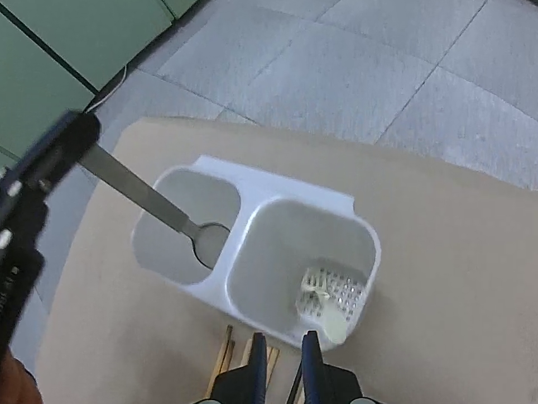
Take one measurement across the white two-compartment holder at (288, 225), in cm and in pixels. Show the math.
True span ≈ 8.3 cm
Edges: (229, 315), (287, 177)
Span in the image = √((287 − 229)² + (315 − 177)²) = 150 px
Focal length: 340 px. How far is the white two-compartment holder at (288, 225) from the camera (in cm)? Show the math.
Depth = focal length × true span ÷ span in the image = 340 × 8.3 ÷ 150 = 18.8 cm
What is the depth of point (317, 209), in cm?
18.4
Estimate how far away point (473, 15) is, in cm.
89.6
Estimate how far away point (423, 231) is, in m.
0.281
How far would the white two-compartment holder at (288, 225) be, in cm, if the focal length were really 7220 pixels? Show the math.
Depth = focal length × true span ÷ span in the image = 7220 × 8.3 ÷ 150 = 399.5 cm
